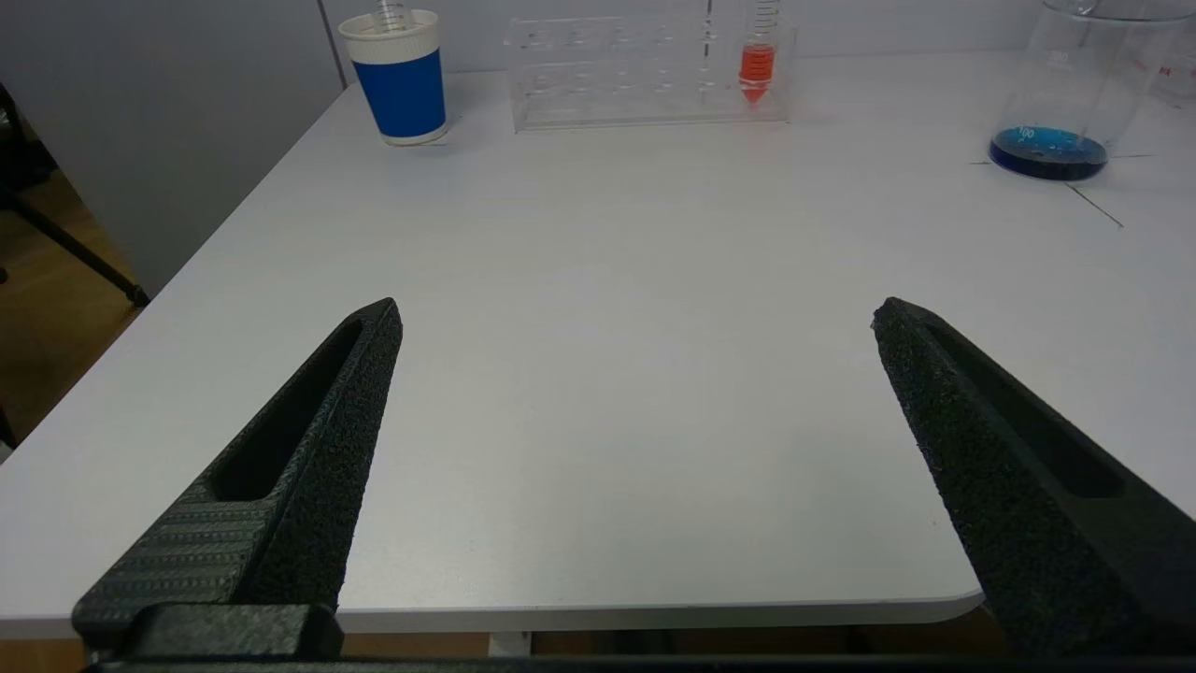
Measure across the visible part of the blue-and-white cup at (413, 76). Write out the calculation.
True span ≈ 6.7 cm
Edge pixels: (360, 82), (442, 74)
Span in pixels = √((442 - 360)² + (82 - 74)²) = 82 px
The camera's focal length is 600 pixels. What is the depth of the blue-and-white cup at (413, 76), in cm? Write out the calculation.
Distance from the camera = focal length × true span / span in pixels = 600 × 6.7 / 82 = 49.0 cm
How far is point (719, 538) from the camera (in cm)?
23.1
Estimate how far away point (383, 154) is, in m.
0.518
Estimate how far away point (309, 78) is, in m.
0.723
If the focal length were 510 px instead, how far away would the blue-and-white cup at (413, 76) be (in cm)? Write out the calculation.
Distance from the camera = focal length × true span / span in pixels = 510 × 6.7 / 82 = 41.7 cm
